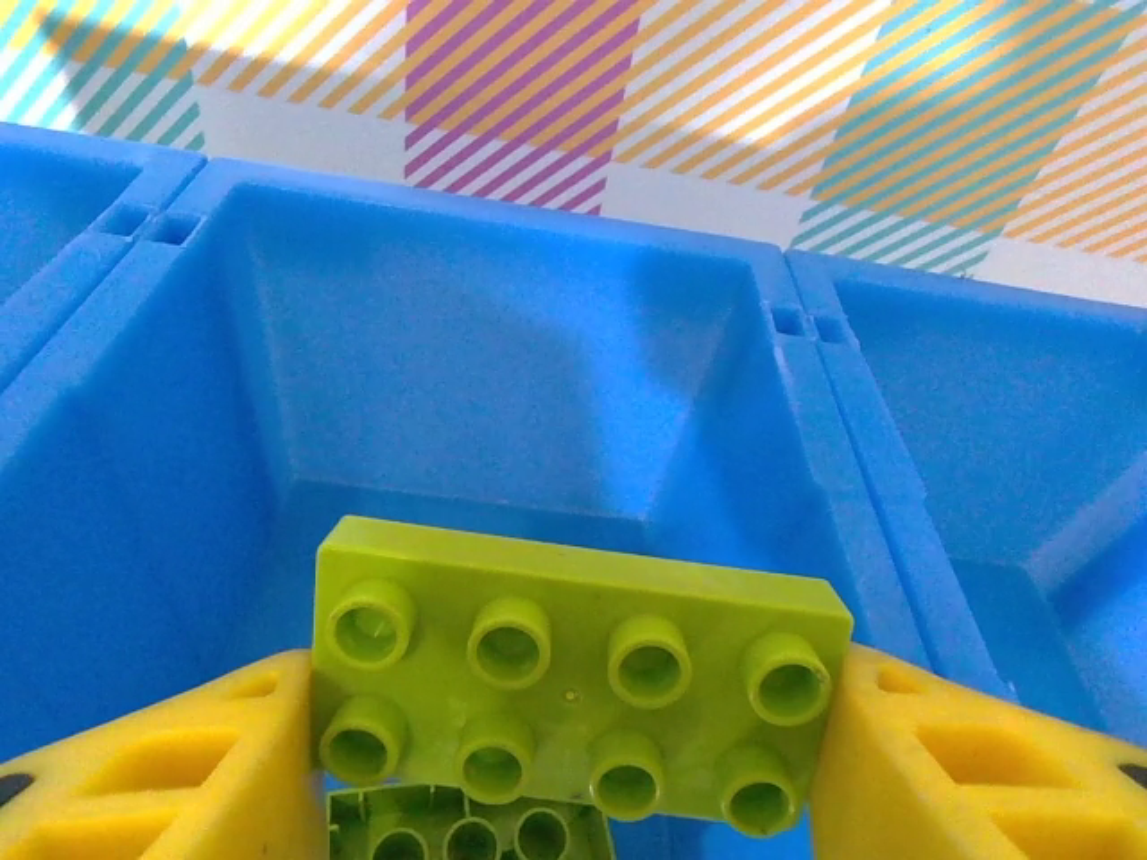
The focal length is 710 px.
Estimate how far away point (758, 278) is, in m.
0.181
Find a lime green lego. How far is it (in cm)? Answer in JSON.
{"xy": [504, 670], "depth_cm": 7.9}
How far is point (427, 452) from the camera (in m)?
0.238
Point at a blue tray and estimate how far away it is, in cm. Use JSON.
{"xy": [81, 196], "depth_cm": 17.7}
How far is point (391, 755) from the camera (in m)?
0.080
